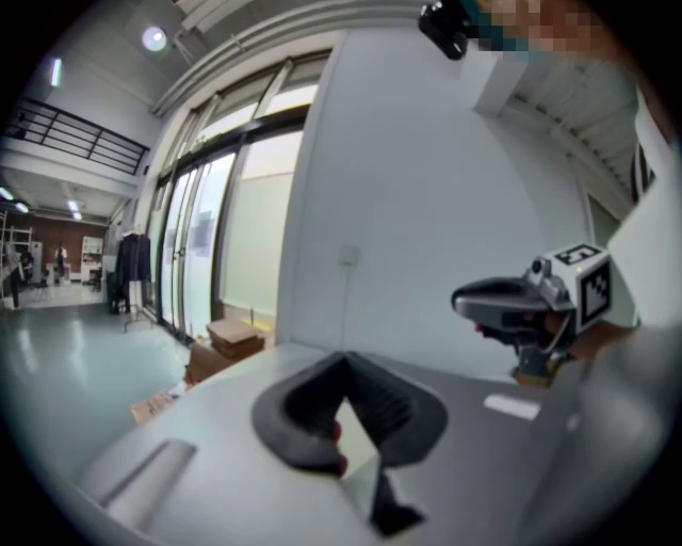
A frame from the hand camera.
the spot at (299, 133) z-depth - 1.254 m.
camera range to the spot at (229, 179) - 1.261 m.
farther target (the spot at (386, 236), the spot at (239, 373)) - The spot at (386, 236).
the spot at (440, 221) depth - 0.689 m.
